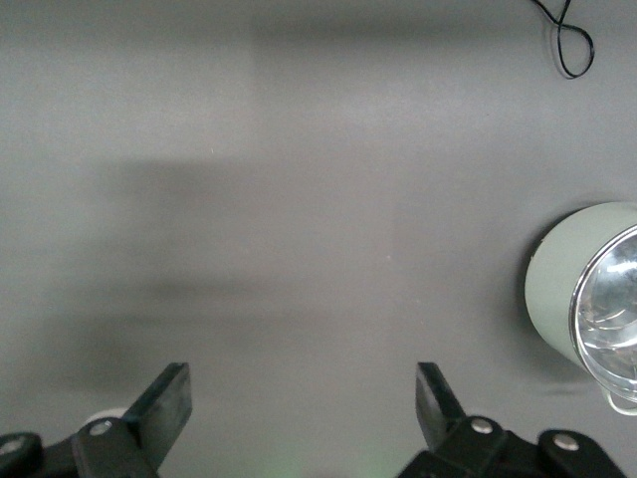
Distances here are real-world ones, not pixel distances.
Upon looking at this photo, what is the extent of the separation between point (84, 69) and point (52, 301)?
1.184 ft

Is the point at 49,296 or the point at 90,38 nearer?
the point at 90,38

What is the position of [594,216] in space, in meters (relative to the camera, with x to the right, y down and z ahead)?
(0.375, -0.033, 0.523)

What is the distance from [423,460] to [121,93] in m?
0.620

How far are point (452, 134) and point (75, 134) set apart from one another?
0.555m

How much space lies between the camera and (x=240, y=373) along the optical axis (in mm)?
630

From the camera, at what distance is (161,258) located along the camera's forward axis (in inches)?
23.48

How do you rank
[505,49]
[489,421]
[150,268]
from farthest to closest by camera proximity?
[150,268]
[505,49]
[489,421]

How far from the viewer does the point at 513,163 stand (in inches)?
22.27

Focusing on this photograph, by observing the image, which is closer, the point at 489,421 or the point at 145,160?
the point at 489,421

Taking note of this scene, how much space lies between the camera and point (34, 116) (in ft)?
1.838

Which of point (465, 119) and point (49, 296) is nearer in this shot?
point (465, 119)

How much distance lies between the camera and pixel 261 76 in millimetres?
547

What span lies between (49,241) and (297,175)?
15.75 inches

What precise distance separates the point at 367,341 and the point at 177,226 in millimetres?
347

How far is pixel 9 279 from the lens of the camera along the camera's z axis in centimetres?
60.6

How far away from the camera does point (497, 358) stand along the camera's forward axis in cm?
62.1

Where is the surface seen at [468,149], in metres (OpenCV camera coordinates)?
(0.216, -0.133, 0.563)

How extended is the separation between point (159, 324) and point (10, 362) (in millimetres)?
264

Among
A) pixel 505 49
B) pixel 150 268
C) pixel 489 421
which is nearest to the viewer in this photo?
pixel 489 421

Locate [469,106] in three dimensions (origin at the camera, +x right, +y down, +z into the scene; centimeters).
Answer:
(21.3, -19.4, 55.2)

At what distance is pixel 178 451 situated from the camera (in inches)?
25.88

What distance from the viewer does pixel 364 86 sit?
54.8cm
